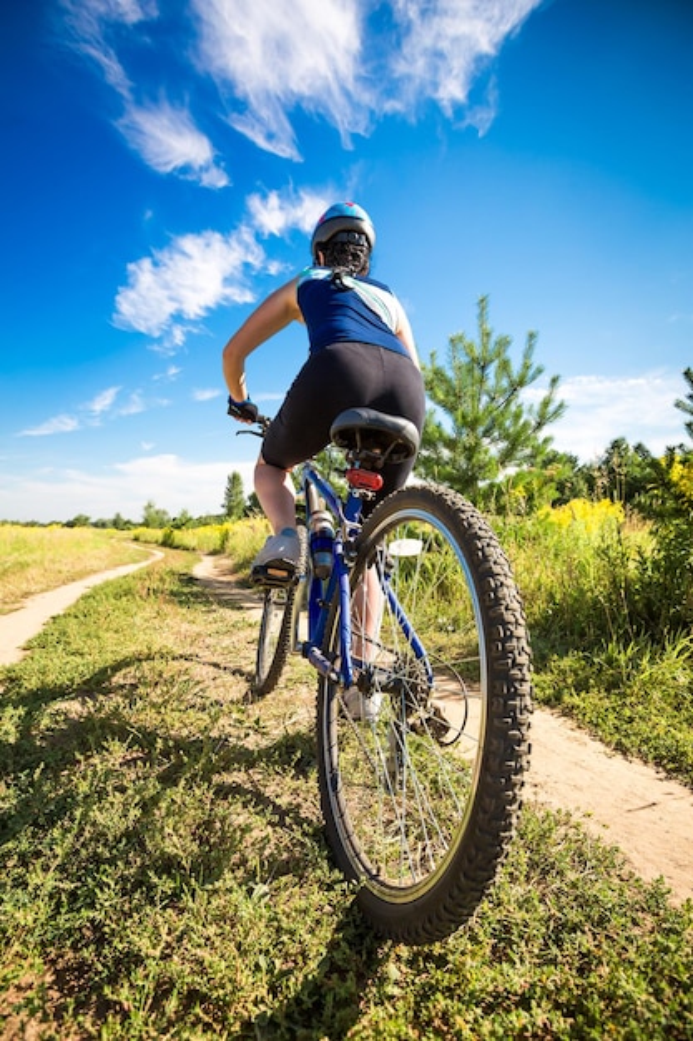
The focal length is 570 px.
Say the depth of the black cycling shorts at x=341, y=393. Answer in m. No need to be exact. Approximately 1.57 meters.
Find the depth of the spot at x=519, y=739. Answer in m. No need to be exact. Approximately 1.00 meters.
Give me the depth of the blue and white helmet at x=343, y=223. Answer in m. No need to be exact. Approximately 1.89 meters.
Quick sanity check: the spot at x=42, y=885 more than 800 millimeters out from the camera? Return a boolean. True
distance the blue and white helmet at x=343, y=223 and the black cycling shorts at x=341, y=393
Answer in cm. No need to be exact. Approximately 71 centimeters.
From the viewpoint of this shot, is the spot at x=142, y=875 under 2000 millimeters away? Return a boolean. True
